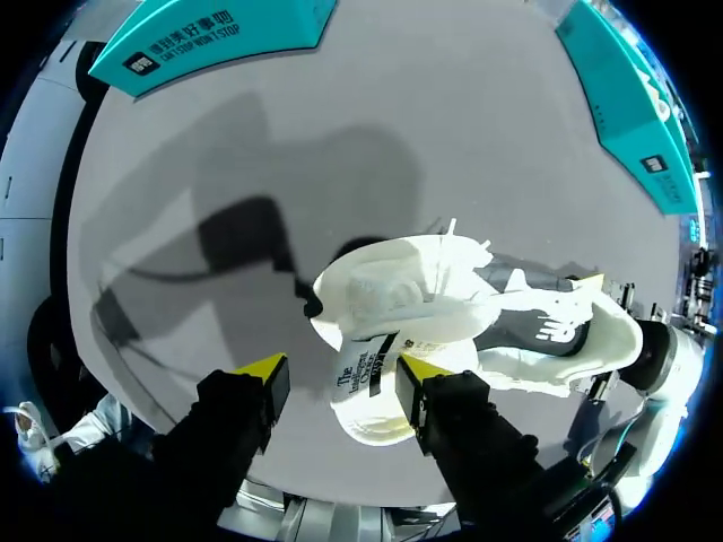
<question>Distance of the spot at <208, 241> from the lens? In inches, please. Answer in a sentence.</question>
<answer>From the viewpoint of this photo, the spot at <208, 241> is 8.4 in away.</answer>
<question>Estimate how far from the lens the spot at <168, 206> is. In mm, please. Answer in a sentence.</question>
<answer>In this image, the depth of the spot at <168, 206> is roughly 215 mm.</answer>
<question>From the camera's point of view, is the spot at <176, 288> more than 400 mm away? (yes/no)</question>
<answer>no</answer>
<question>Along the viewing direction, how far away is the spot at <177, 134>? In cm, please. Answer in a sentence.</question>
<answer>The z-distance from the camera to the spot at <177, 134> is 20.6 cm.</answer>
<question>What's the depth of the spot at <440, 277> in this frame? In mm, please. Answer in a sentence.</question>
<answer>The z-distance from the camera to the spot at <440, 277> is 178 mm.</answer>
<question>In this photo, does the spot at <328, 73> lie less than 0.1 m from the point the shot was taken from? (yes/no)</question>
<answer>no</answer>
